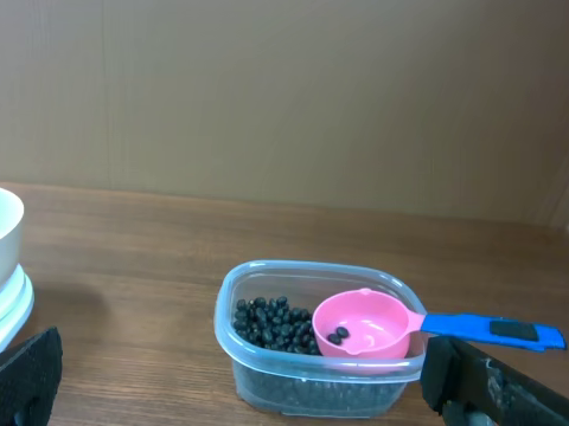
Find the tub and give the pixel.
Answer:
(318, 354)

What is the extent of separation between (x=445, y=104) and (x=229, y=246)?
15.19 inches

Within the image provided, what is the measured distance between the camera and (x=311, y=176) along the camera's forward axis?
0.629 metres

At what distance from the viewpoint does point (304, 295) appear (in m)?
0.348

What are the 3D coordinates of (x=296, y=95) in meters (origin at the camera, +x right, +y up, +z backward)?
(0.017, 0.174, -0.571)

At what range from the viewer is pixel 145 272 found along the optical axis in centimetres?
42.0

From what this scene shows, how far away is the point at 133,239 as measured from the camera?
1.577ft

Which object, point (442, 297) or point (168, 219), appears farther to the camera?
point (168, 219)

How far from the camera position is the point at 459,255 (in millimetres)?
557

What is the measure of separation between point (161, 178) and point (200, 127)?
107 millimetres

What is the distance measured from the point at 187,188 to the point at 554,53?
572 millimetres

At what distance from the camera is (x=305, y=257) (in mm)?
498

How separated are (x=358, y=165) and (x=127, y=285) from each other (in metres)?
0.397

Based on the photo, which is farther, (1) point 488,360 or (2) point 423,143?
(2) point 423,143

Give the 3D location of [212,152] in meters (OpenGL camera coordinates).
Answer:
(-0.114, 0.096, -0.598)

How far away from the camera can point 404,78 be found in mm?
575

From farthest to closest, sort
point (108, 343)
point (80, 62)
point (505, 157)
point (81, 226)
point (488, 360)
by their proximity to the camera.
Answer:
point (505, 157) > point (80, 62) > point (81, 226) > point (108, 343) > point (488, 360)

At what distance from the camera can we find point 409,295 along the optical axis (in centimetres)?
32.5
